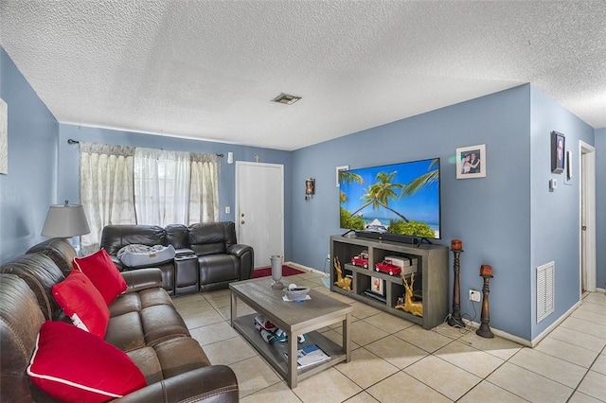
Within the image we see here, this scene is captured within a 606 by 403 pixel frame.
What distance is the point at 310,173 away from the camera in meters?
5.32

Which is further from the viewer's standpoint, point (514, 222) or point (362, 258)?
point (362, 258)

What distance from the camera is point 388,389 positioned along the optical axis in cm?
196

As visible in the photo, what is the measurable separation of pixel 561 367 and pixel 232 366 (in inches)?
102

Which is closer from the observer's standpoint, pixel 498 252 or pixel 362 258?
pixel 498 252

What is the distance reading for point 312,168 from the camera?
5254 mm

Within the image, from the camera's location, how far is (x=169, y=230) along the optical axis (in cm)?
431

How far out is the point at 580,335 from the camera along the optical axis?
2.72m

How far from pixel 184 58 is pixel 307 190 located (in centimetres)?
349

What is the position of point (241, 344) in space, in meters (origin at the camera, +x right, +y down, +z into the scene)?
(-0.55, 1.30, 2.55)

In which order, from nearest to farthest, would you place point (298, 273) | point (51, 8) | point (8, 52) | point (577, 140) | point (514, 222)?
point (51, 8), point (8, 52), point (514, 222), point (577, 140), point (298, 273)

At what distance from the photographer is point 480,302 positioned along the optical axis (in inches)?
111

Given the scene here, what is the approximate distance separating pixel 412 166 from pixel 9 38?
3.50m

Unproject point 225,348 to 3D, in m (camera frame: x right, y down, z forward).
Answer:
(-0.68, 1.30, 2.49)

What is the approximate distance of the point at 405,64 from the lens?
218 centimetres

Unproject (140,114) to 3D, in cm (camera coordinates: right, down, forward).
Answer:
(-199, -106, 345)

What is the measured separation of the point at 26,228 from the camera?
7.98 ft

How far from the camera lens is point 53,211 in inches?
103

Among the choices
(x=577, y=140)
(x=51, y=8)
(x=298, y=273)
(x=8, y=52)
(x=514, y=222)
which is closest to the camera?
(x=51, y=8)

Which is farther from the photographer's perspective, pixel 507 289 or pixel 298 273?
pixel 298 273

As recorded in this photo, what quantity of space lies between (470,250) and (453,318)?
2.40ft

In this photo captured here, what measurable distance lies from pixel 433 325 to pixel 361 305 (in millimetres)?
883

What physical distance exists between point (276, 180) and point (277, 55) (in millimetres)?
3700
